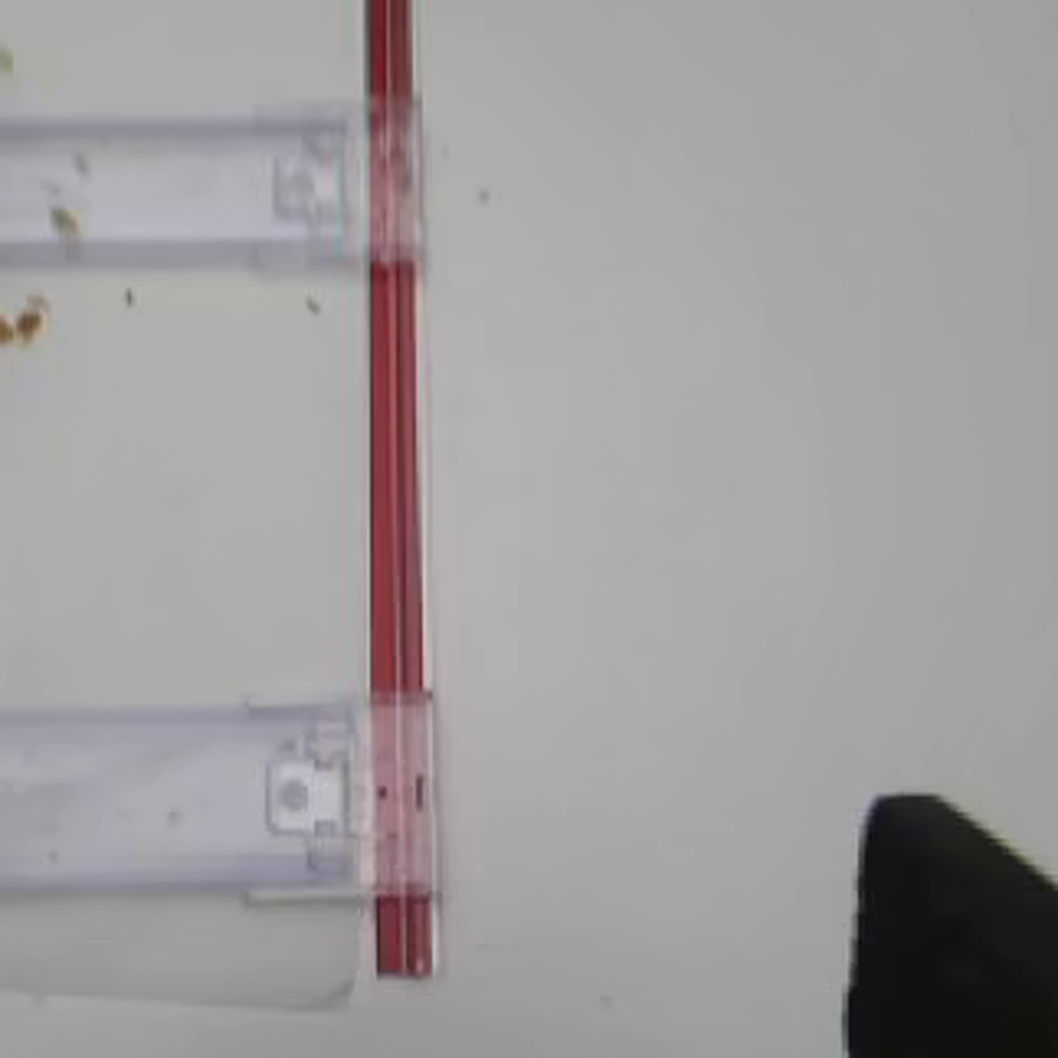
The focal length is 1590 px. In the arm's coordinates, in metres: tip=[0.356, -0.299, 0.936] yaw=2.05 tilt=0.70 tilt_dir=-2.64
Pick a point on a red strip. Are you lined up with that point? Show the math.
Red strip: at (391, 47)
Where the gripper would land, going straight down: (399, 972)
Gap right in the picture: about -0.002 m
Gap up in the picture: about 0.197 m
Picture right, in the arm's axes = (cos(yaw), sin(yaw)) = (cos(2.05), sin(2.05)) = (-0.461, 0.887)
Picture up, in the arm's axes = (-sin(yaw), cos(yaw)) = (-0.887, -0.461)
Move = gap right * picture right + gap up * picture up = -0.002 * (-0.461, 0.887) + 0.197 * (-0.887, -0.461) = (-0.174, -0.093) m
New position = tip + move = (0.356, -0.299) + (-0.174, -0.093) = (0.182, -0.392) m
Distance to move = sqrt((-0.174)^2 + (-0.093)^2) = 0.197 m
Lined up (within 0.02 m)? 0.197 >= 0.02, so no
